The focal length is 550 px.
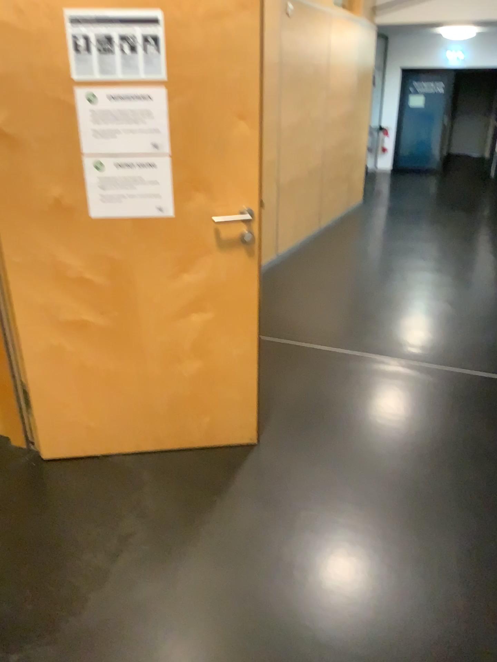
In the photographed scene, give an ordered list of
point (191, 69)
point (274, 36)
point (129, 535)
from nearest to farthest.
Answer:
point (191, 69) < point (129, 535) < point (274, 36)

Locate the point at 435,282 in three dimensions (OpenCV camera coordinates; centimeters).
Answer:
(153, -34, 449)

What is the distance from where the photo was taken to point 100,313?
6.98ft

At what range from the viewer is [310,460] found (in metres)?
2.32

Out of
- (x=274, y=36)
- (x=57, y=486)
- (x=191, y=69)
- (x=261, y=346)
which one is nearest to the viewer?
(x=191, y=69)

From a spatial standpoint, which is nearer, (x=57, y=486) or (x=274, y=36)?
(x=57, y=486)

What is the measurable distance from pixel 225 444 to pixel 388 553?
84 cm

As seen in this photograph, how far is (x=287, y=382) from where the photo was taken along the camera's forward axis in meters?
2.89

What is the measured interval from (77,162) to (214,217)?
506mm

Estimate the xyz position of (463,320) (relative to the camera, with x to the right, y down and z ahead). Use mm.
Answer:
(1442, -21, 3676)

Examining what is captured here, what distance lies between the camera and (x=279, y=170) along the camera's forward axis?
16.3 feet

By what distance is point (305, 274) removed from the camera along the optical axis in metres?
4.61

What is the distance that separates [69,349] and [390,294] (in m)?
2.69

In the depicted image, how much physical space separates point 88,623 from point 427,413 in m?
1.72

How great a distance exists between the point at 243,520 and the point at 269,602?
0.36 metres

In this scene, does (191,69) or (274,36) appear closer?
(191,69)

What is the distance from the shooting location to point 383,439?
2.44 meters

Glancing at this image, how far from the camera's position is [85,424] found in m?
2.33

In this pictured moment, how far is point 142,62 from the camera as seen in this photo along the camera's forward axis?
1766mm

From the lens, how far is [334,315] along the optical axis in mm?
3738

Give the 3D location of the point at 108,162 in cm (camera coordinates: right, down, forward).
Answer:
(-48, -55, 189)

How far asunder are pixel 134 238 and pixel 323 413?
1240mm
